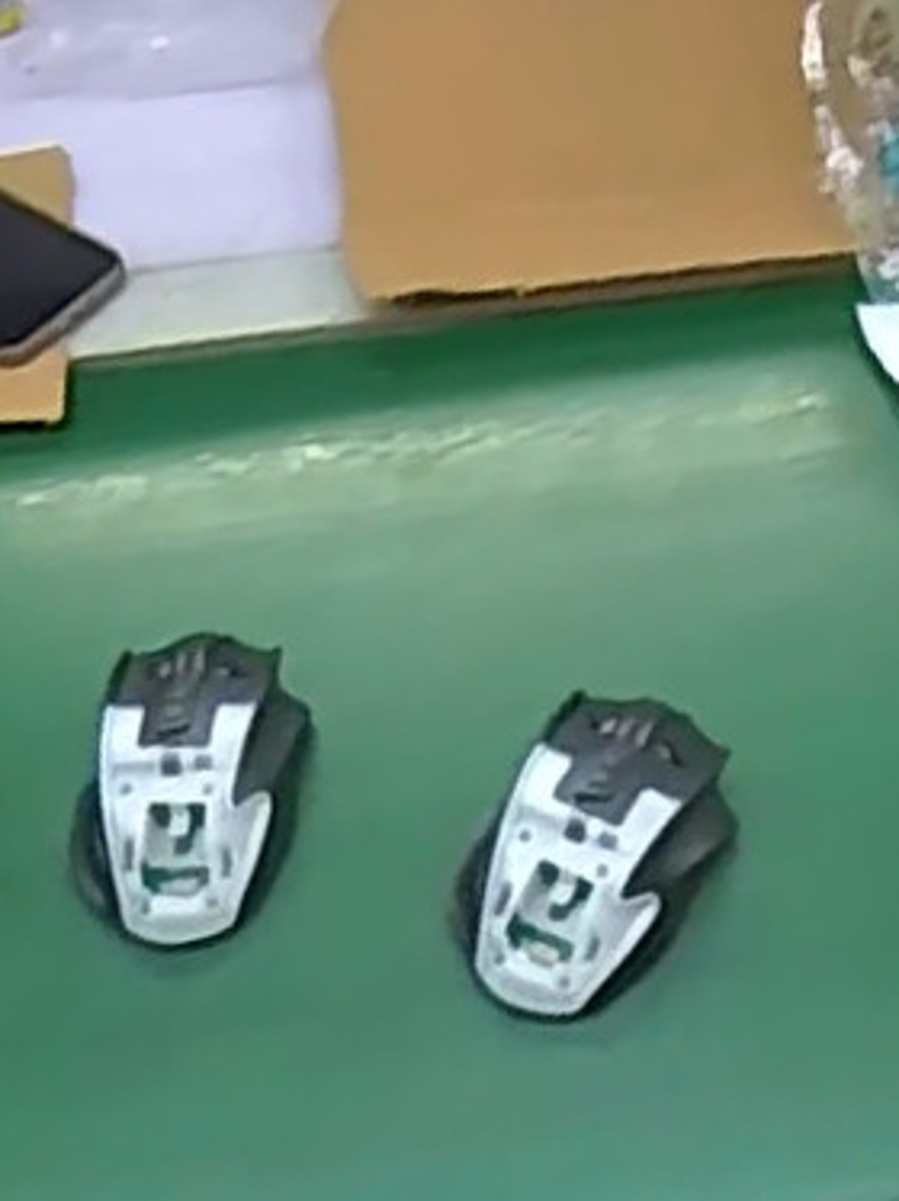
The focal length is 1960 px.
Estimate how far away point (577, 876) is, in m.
0.635
